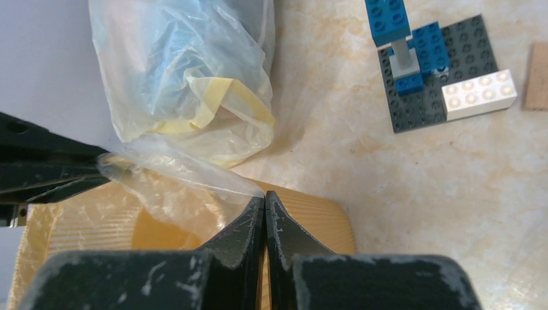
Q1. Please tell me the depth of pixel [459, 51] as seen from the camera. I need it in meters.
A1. 0.361 m.

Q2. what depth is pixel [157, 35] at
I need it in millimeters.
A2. 392 mm.

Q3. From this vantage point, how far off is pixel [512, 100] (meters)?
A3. 0.306 m.

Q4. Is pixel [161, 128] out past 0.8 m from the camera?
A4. No.

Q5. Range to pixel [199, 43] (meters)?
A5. 0.360 m.

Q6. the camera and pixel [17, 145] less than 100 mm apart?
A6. No.

